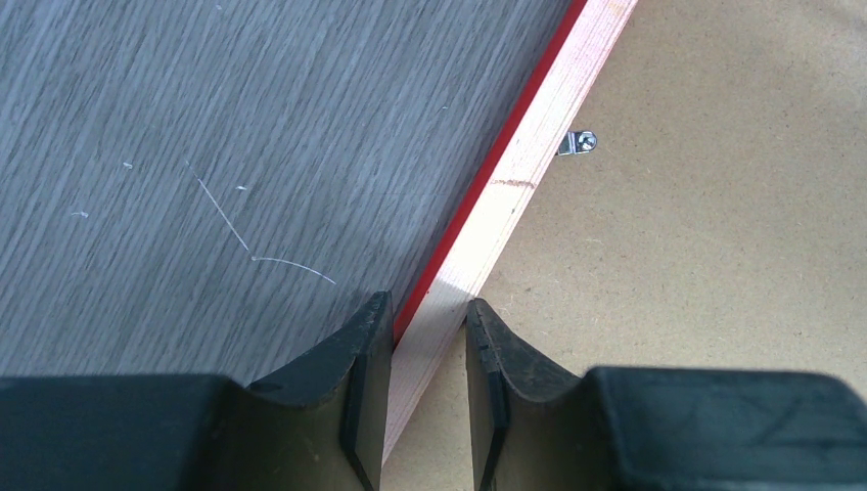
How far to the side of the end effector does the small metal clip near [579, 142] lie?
Right 5.3 cm.
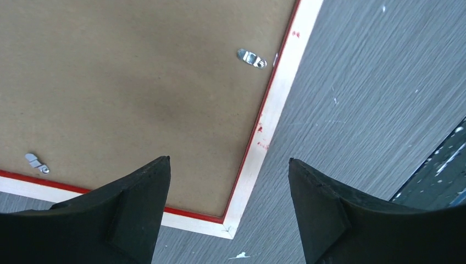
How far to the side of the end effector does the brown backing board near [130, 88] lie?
Left 8.0 cm.
